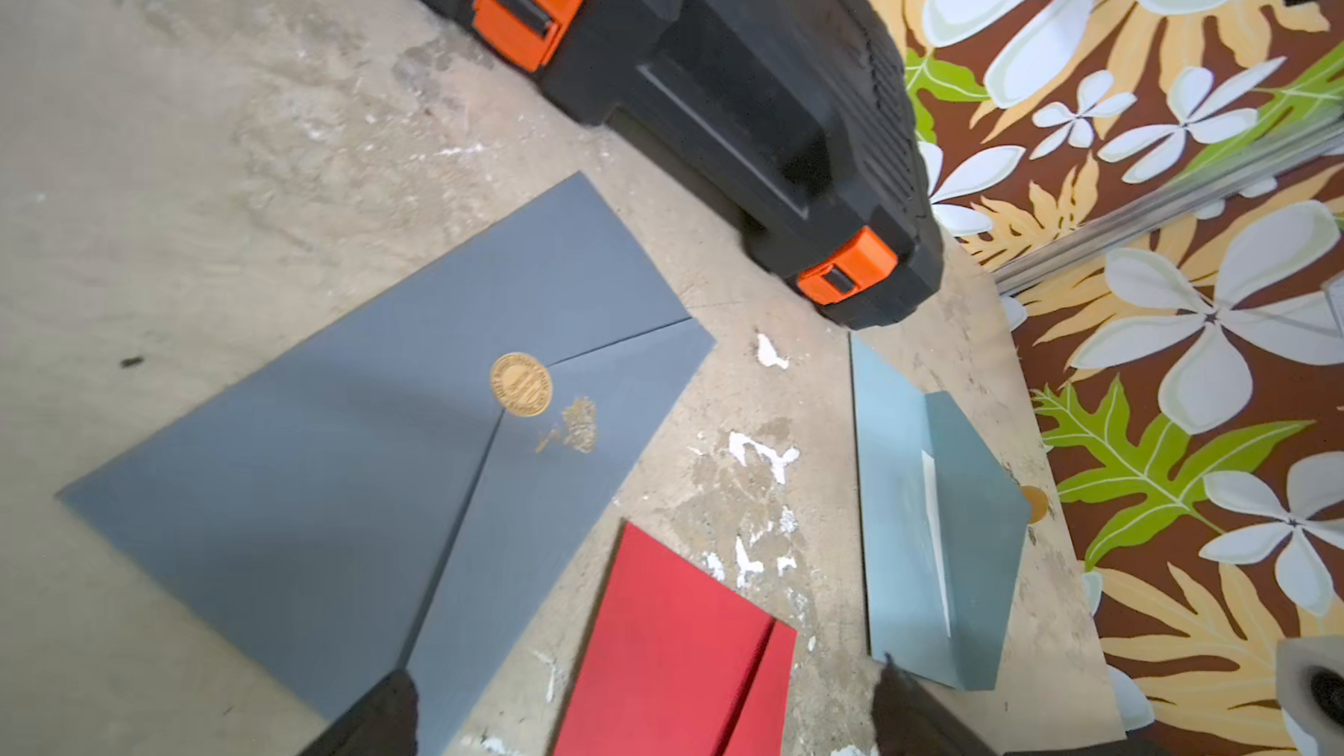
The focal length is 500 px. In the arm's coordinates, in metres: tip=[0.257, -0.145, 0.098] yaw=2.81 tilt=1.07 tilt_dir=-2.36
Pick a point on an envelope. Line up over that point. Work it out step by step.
Envelope: at (361, 518)
Where the gripper would land: (479, 686)
Offset right in the image: about -0.042 m
Offset up in the image: about 0.044 m
Image right, in the arm's axes = (cos(yaw), sin(yaw)) = (cos(2.81), sin(2.81)) = (-0.946, 0.326)
Image up, in the arm's axes = (-sin(yaw), cos(yaw)) = (-0.326, -0.946)
Move = offset right * image right + offset up * image up = -0.042 * (-0.946, 0.326) + 0.044 * (-0.326, -0.946) = (0.025, -0.055) m
New position = tip + move = (0.257, -0.145) + (0.025, -0.055) = (0.282, -0.200) m
Distance to move = sqrt(0.025^2 + (-0.055)^2) = 0.060 m
Lined up already (within 0.02 m)? 0.060 >= 0.02, so no
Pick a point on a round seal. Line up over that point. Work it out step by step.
Round seal: at (520, 378)
Where the gripper would land: (479, 686)
Offset right in the image: about 0.000 m
Offset up in the image: about 0.102 m
Image right, in the arm's axes = (cos(yaw), sin(yaw)) = (cos(2.81), sin(2.81)) = (-0.946, 0.326)
Image up, in the arm's axes = (-sin(yaw), cos(yaw)) = (-0.326, -0.946)
Move = offset right * image right + offset up * image up = 0.000 * (-0.946, 0.326) + 0.102 * (-0.326, -0.946) = (-0.033, -0.096) m
New position = tip + move = (0.257, -0.145) + (-0.033, -0.096) = (0.224, -0.241) m
Distance to move = sqrt((-0.033)^2 + (-0.096)^2) = 0.102 m
Lined up already (within 0.02 m)? 0.102 >= 0.02, so no
